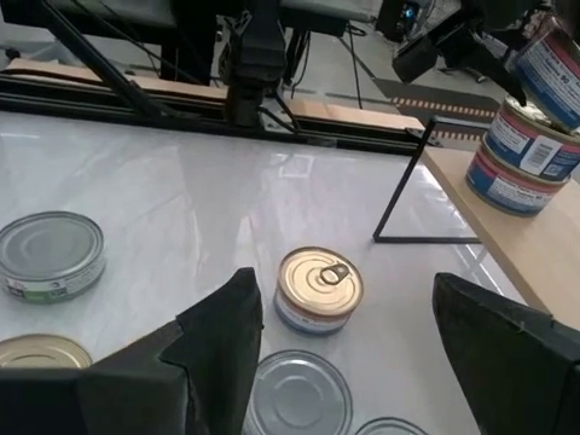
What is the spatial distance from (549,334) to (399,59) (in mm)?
272

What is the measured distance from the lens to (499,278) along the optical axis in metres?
0.51

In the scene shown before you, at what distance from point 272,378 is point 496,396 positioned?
0.858 feet

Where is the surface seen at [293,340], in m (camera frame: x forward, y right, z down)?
(0.378, 0.004, 0.119)

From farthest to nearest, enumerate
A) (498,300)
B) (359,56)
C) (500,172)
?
1. (359,56)
2. (500,172)
3. (498,300)

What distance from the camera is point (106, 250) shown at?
16.26 inches

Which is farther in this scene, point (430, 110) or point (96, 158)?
point (430, 110)

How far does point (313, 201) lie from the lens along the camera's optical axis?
0.56 m

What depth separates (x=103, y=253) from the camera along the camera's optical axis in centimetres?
37.7

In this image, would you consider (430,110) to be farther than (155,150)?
Yes

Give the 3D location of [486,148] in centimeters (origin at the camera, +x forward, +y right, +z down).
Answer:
(35.1, 18.4, -6.5)

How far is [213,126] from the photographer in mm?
620

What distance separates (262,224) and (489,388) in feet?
1.40

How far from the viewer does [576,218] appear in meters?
0.38

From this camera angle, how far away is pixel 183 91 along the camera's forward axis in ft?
2.29

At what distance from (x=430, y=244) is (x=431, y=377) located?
8.21 inches

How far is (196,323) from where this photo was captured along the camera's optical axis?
0.245 feet

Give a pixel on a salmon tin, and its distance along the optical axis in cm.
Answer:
(563, 70), 27.3 cm
